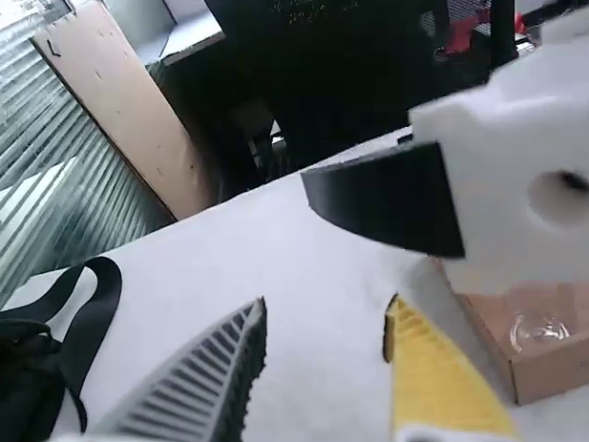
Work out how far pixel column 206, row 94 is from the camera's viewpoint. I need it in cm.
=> 165.1 cm
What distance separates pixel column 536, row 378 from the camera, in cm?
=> 24.8 cm
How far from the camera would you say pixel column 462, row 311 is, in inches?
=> 12.6 in
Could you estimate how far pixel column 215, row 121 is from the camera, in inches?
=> 66.8 in
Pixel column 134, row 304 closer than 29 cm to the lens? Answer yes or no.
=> no
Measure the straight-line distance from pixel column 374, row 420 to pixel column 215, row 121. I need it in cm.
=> 154.8 cm
